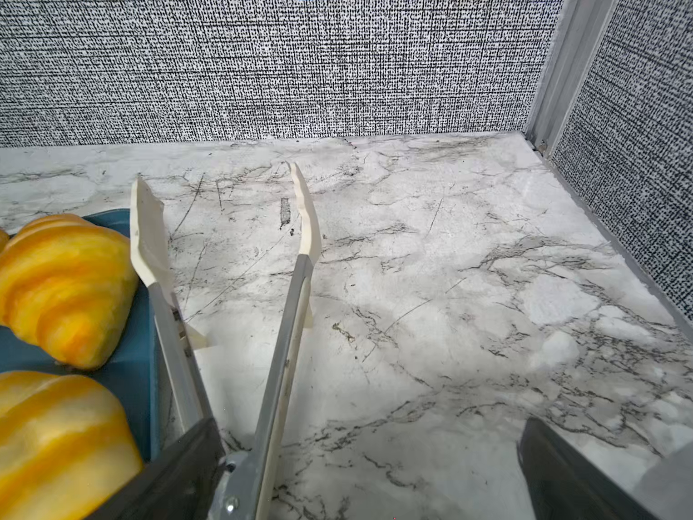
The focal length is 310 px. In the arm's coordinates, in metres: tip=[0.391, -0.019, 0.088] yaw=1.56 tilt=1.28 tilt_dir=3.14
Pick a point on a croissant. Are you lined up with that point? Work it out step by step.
Croissant: pixel (56, 287)
Going straight down, the gripper lands at: (371, 496)
Error right in the picture: about -0.182 m
Error up in the picture: about 0.086 m
Picture right, in the arm's axes = (cos(yaw), sin(yaw)) = (cos(1.56), sin(1.56)) = (0.011, 1.000)
Picture up, in the arm's axes = (-sin(yaw), cos(yaw)) = (-1.000, 0.011)
Move = error right * picture right + error up * picture up = -0.182 * (0.011, 1.000) + 0.086 * (-1.000, 0.011) = (-0.088, -0.181) m
New position = tip + move = (0.391, -0.019) + (-0.088, -0.181) = (0.303, -0.200) m
Distance to move = sqrt((-0.088)^2 + (-0.181)^2) = 0.201 m
Lined up (within 0.02 m)? 0.201 >= 0.02, so no
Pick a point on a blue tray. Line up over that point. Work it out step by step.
Blue tray: pixel (129, 372)
Going straight down, the gripper lands at: (371, 496)
Error right in the picture: about -0.144 m
Error up in the picture: about 0.057 m
Picture right, in the arm's axes = (cos(yaw), sin(yaw)) = (cos(1.56), sin(1.56)) = (0.011, 1.000)
Picture up, in the arm's axes = (-sin(yaw), cos(yaw)) = (-1.000, 0.011)
Move = error right * picture right + error up * picture up = -0.144 * (0.011, 1.000) + 0.057 * (-1.000, 0.011) = (-0.059, -0.143) m
New position = tip + move = (0.391, -0.019) + (-0.059, -0.143) = (0.332, -0.162) m
Distance to move = sqrt((-0.059)^2 + (-0.143)^2) = 0.155 m
Lined up to begin with (within 0.02 m)? 0.155 >= 0.02, so no
